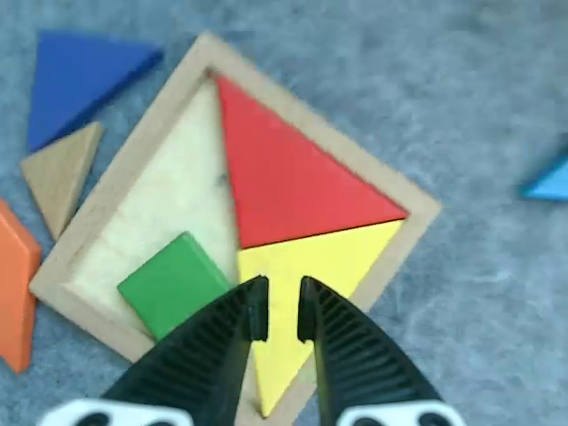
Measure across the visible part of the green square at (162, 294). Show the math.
Physical size ≈ 3.5 cm
Edge pixels: (137, 314), (209, 258)
Size in pixels = √((209 − 137)² + (314 − 258)²) = 91 px
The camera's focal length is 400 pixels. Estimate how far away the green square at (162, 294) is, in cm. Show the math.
Depth = focal length × physical size ÷ size in pixels = 400 × 3.5 ÷ 91 = 15.4 cm
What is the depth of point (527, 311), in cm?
16.9
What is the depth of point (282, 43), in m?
0.166
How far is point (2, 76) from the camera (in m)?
0.164
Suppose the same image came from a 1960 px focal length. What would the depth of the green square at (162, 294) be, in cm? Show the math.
Depth = focal length × physical size ÷ size in pixels = 1960 × 3.5 ÷ 91 = 75.4 cm
